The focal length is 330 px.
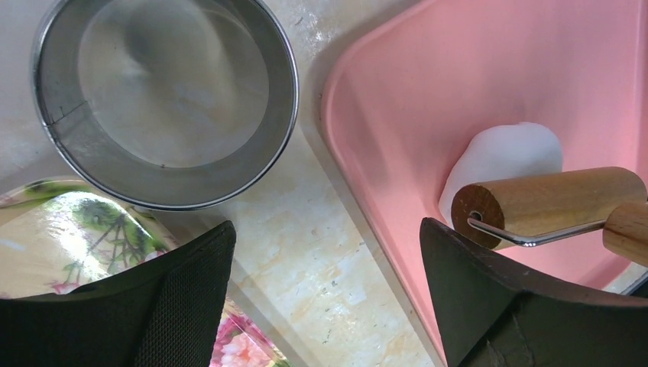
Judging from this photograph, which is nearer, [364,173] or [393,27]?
[393,27]

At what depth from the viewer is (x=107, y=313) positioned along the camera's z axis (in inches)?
2.45

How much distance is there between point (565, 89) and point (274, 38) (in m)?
0.189

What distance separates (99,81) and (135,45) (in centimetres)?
1.8

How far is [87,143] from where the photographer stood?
0.106 metres

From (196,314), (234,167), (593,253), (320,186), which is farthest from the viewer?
(593,253)

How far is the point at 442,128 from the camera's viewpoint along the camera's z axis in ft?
0.579

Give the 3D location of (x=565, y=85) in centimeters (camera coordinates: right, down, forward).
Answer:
(14.4, -6.0, 20.0)

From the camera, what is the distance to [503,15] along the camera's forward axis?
6.50 inches

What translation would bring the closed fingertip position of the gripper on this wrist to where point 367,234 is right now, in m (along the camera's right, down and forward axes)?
(0.022, 0.009, 0.038)

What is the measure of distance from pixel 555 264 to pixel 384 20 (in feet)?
0.839

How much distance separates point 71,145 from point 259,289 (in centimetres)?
10.9

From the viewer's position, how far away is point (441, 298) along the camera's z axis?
0.391 ft

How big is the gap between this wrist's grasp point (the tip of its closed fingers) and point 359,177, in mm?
33

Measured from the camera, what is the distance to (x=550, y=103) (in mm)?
201

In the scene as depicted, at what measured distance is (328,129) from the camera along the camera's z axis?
0.151m

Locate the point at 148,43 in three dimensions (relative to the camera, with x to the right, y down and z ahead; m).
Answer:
(-0.064, -0.049, 0.115)

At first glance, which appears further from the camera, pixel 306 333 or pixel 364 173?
pixel 306 333

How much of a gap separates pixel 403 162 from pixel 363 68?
5.4 centimetres

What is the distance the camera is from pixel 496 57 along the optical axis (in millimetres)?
173

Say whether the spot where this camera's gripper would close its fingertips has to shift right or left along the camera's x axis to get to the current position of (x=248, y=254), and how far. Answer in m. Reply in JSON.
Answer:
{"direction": "left", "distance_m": 0.040}

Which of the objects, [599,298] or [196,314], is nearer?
[599,298]

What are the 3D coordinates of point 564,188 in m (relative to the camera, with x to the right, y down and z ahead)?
(0.102, 0.002, 0.141)

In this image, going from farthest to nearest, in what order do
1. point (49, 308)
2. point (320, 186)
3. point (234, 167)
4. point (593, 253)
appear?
1. point (593, 253)
2. point (320, 186)
3. point (234, 167)
4. point (49, 308)

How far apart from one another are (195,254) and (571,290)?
0.100m

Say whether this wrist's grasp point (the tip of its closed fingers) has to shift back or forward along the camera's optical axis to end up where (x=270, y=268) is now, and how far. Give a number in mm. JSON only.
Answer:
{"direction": "forward", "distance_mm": 21}

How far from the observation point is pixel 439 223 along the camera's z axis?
0.434 feet
